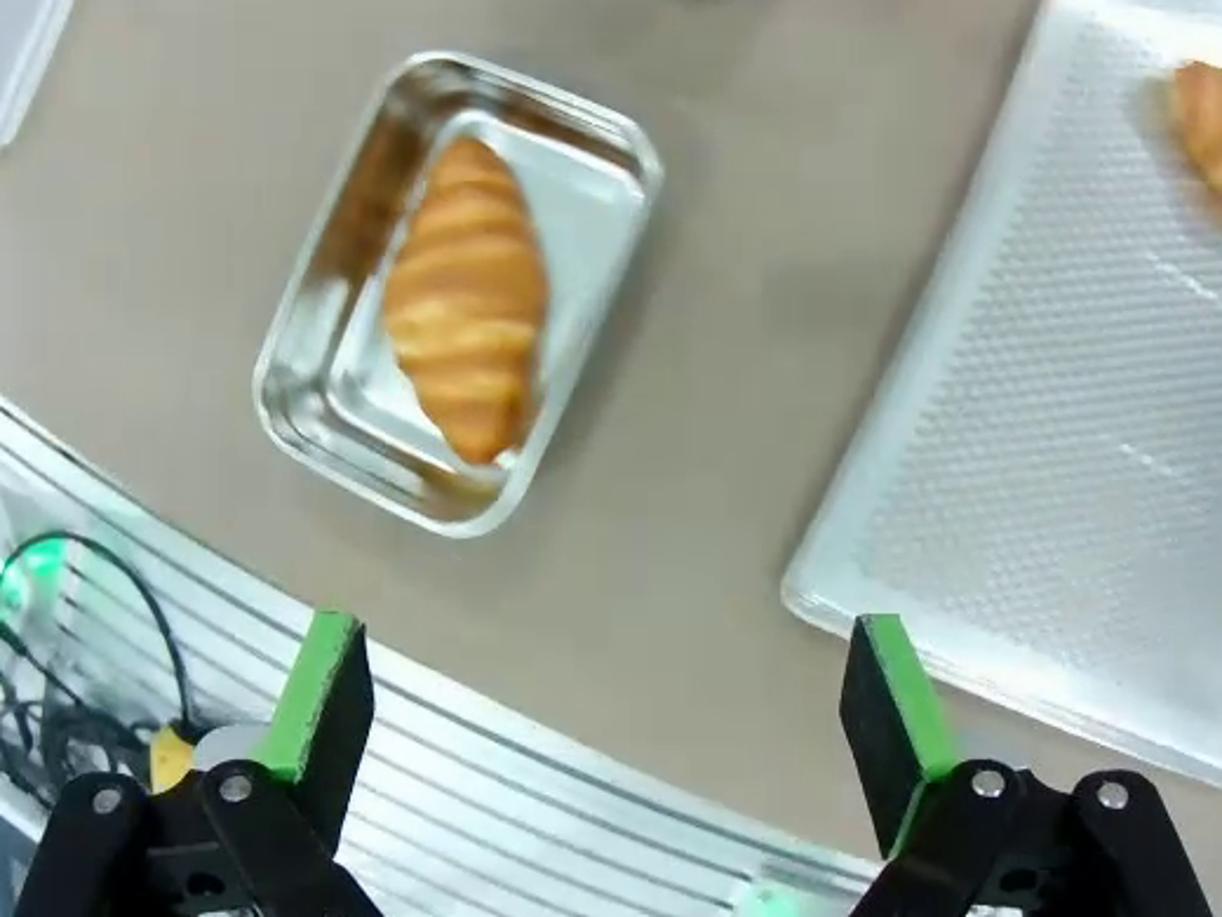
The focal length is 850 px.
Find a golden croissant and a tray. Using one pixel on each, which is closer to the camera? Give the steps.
Golden croissant: at (466, 288), depth ≈ 35.0 cm
Tray: at (337, 403), depth ≈ 39.5 cm
Depths: 35.0 < 39.5
Answer: golden croissant
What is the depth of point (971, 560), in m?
0.37
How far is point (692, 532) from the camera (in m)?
0.39
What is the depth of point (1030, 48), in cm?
34.9
